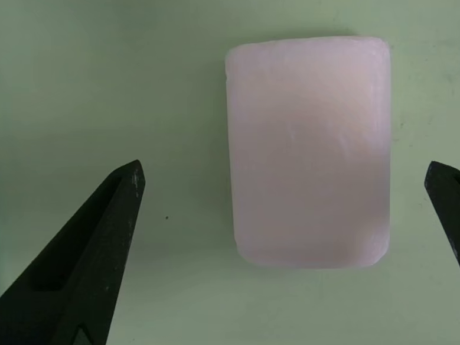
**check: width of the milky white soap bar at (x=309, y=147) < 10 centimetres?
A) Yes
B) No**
A

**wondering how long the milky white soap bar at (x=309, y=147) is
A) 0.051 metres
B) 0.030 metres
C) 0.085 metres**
C

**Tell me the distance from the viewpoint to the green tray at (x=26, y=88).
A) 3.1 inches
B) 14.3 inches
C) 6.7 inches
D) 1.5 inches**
C

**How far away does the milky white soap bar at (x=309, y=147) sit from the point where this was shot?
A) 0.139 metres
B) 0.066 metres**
A

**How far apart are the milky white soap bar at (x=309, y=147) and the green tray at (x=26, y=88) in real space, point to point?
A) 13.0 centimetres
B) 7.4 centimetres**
A

